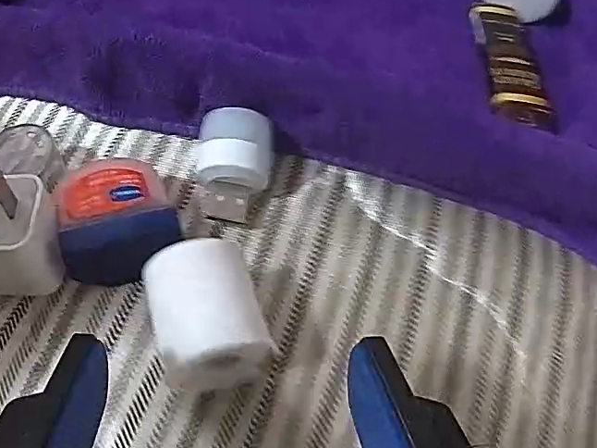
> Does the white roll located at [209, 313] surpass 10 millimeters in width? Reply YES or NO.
YES.
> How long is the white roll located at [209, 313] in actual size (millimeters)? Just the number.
39
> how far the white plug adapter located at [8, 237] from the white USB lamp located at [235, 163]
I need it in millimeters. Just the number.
69
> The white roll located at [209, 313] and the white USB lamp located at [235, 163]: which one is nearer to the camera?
white roll
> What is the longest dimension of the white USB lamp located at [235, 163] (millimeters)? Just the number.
35
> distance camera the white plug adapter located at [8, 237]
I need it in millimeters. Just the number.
149
